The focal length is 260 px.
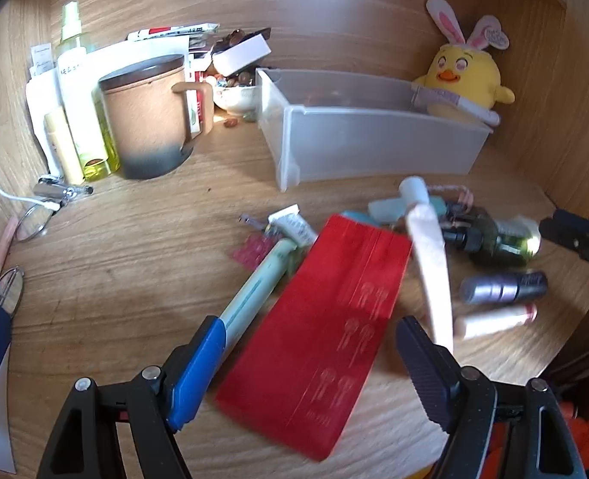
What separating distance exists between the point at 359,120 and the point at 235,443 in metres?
0.236

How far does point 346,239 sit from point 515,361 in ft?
0.510

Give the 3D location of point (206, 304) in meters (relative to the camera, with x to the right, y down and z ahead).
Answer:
(-0.055, 0.040, 0.153)

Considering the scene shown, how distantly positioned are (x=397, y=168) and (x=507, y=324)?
186 millimetres

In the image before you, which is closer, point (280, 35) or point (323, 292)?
point (323, 292)

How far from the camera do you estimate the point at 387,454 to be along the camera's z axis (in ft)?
0.312

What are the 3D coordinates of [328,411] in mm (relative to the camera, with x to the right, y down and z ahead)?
(13, 69, 89)

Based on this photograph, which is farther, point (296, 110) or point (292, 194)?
point (292, 194)

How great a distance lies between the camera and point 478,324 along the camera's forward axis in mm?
131

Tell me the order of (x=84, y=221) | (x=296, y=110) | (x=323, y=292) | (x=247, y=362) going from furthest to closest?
(x=84, y=221), (x=296, y=110), (x=323, y=292), (x=247, y=362)

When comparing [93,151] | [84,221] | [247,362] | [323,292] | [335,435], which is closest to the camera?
[335,435]

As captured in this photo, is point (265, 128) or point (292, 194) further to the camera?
point (265, 128)

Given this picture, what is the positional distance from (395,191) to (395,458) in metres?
0.224

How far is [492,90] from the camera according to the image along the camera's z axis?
0.296 metres

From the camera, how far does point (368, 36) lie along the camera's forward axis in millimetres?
352

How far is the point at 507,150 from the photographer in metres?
0.365

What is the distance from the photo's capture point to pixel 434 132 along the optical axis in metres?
0.223

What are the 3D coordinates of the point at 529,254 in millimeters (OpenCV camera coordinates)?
(202, 10, 159)

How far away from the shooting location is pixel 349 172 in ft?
0.801

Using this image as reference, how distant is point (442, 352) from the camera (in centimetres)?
7.3

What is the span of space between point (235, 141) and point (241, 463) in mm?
308

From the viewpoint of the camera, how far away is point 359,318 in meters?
0.118

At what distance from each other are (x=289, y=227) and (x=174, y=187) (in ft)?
0.417
